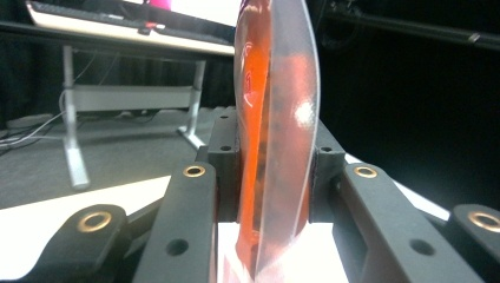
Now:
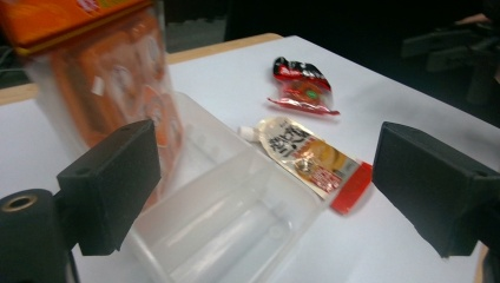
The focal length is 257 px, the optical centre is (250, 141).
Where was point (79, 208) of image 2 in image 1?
on the gripper
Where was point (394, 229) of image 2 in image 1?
out of view
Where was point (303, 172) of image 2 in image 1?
out of view
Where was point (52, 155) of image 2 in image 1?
out of view
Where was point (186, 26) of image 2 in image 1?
[217, 112]
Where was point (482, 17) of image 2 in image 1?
out of view
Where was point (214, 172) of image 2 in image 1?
out of view
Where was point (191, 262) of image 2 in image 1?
out of view
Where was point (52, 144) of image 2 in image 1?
out of view
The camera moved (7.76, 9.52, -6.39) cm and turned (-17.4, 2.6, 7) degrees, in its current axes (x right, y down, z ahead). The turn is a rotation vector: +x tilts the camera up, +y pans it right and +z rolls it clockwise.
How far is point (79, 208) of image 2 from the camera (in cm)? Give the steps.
Same point in image 1: it moves with the camera, so can't triangulate
Depth ≈ 6.0 cm
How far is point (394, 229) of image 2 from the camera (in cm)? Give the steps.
Same point in image 1: out of view, so can't triangulate
Depth ≈ 27.7 cm
